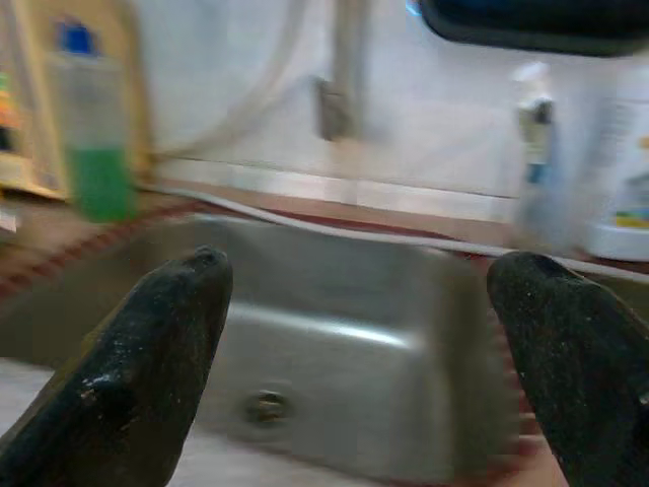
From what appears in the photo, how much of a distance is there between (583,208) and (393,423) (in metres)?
0.29

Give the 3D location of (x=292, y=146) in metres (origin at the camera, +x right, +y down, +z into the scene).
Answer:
(-0.041, -0.127, 0.559)

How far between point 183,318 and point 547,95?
0.40 m

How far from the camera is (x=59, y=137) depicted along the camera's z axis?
44.1 centimetres

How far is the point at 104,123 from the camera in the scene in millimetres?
424

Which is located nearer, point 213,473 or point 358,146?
point 213,473

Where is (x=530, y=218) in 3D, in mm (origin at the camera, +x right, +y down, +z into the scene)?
(213, -22, 416)

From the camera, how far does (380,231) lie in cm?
48.2

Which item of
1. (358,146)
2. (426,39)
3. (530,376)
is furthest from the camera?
(358,146)

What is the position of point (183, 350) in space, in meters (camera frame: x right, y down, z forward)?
(-0.025, 0.020, 0.072)

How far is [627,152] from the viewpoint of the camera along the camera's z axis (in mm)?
395

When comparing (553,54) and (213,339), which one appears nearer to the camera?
(213,339)

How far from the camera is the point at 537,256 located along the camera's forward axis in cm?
9.1

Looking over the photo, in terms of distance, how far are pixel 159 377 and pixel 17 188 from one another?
543mm

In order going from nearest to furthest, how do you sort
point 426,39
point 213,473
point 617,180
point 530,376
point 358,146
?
point 530,376 < point 213,473 < point 617,180 < point 426,39 < point 358,146

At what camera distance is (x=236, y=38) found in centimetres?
52.7

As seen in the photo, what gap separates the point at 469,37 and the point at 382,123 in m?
0.13

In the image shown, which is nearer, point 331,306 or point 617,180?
point 617,180

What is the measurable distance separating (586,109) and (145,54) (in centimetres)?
56.2

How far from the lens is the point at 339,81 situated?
490 millimetres

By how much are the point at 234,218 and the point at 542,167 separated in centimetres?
35.3

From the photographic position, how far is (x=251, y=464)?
16.7cm

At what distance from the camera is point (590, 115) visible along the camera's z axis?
1.472ft
